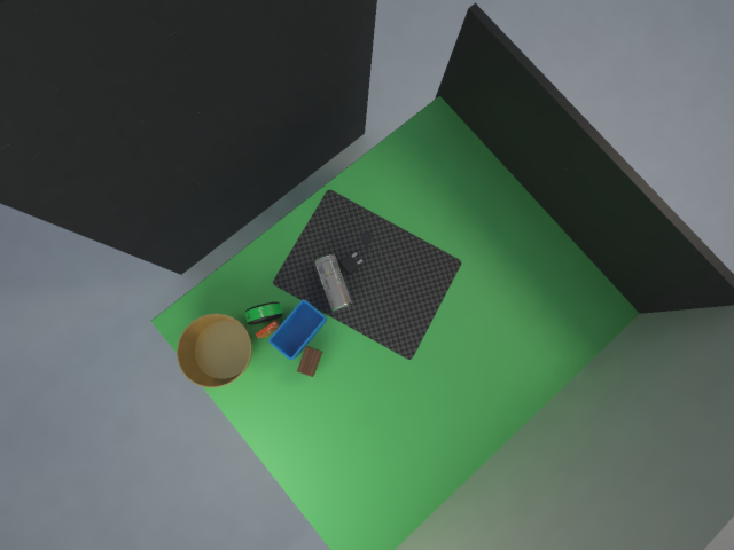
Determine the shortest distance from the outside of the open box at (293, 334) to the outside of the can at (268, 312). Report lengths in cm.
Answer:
1.6 cm
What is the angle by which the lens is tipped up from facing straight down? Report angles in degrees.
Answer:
9 deg
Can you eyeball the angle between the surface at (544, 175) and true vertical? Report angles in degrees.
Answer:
0 deg
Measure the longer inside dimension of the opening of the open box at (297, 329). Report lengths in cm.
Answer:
11.8 cm
